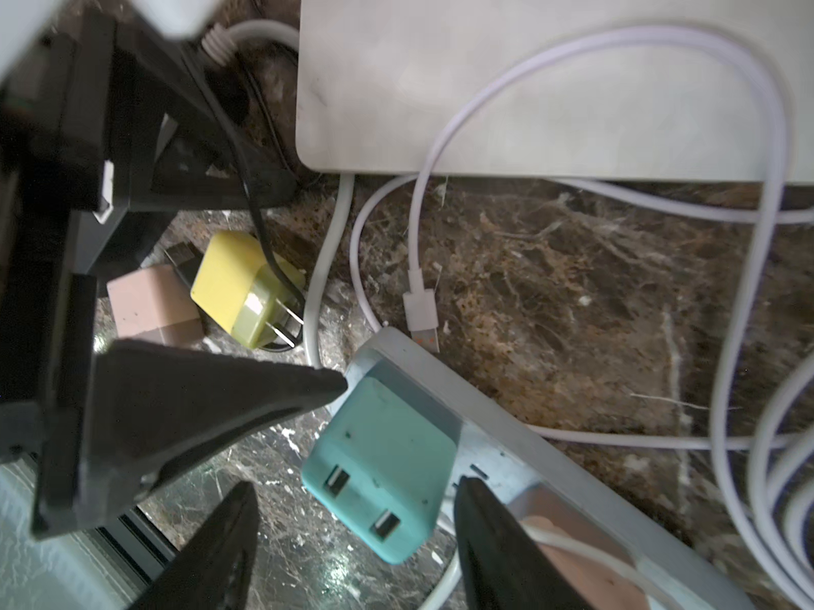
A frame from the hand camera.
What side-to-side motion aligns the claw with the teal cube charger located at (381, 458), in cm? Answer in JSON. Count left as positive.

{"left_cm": -0.7}

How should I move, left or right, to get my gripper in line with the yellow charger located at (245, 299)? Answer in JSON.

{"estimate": "left"}

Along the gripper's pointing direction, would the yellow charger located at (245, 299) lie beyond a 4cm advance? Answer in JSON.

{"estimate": true}

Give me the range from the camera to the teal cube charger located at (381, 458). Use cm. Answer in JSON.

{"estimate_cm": 10.6}

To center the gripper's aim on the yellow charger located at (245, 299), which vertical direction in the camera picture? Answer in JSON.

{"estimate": "up"}

